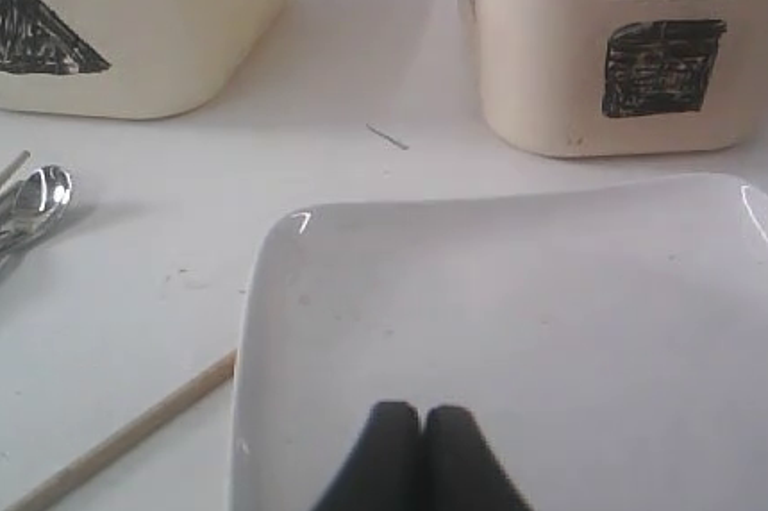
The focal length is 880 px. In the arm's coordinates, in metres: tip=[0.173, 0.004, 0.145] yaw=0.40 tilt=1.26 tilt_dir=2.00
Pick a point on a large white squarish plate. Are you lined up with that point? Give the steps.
Large white squarish plate: pixel (567, 318)
Where the gripper would land if lowered straight down: below the image
Offset right in the image ≈ 0.053 m
Offset up in the image ≈ 0.192 m
Image right, in the arm's axes = (cos(yaw), sin(yaw)) = (cos(0.40), sin(0.40)) = (0.921, 0.389)
Image up, in the arm's axes = (-sin(yaw), cos(yaw)) = (-0.389, 0.921)
Move = offset right × image right + offset up × image up = 0.053 × (0.921, 0.389) + 0.192 × (-0.389, 0.921) = (-0.026, 0.197) m
Goal = tip + move = (0.173, 0.004) + (-0.026, 0.197) = (0.147, 0.201) m
Length of the move = √((-0.026)² + 0.197²) = 0.199 m
Lined up (within 0.02 m)? 0.199 ≥ 0.02, so no
